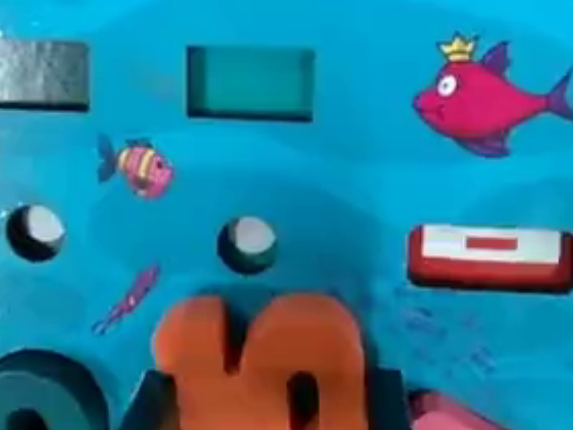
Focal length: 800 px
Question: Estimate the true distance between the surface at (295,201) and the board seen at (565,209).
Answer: Roughly 0.053 m in a straight line.

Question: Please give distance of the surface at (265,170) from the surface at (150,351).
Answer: My estimate is 0.046 m.

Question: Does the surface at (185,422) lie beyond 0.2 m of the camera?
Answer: no

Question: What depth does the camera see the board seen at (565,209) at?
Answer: Looks like 0.153 m.

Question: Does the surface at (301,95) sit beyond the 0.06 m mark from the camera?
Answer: yes

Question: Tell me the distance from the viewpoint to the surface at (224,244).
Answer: The camera is 0.165 m from the surface at (224,244).

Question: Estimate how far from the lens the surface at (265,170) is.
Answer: The surface at (265,170) sits about 0.158 m away.

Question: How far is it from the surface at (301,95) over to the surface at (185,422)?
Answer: Around 0.066 m, point to point.

